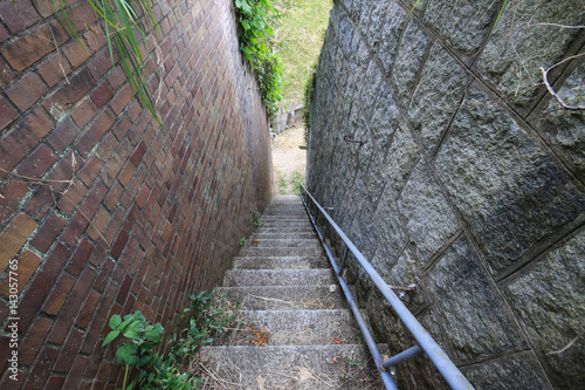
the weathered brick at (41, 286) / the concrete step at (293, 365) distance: 929 millimetres
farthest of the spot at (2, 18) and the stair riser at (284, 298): the stair riser at (284, 298)
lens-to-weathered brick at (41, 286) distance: 645 millimetres
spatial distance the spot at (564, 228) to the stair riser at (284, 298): 1353 millimetres
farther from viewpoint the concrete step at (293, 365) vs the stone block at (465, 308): the concrete step
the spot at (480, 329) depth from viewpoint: 733 millimetres
